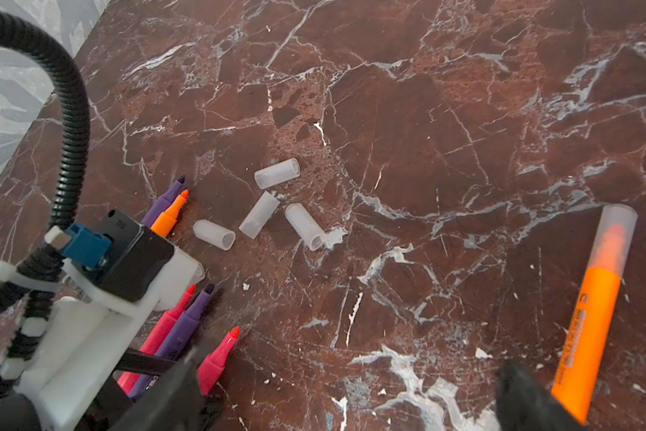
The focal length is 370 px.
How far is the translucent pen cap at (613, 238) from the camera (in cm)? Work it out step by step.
Real size ≈ 3.5 cm
Edges: (605, 269), (623, 204)
Apparent size = √((623 − 605)² + (269 − 204)²) = 67 px
Depth = focal length × real size ÷ apparent size = 370 × 3.5 ÷ 67 = 19.3 cm
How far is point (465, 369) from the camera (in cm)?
20.7
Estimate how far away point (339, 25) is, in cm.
37.8
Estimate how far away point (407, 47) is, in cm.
32.8
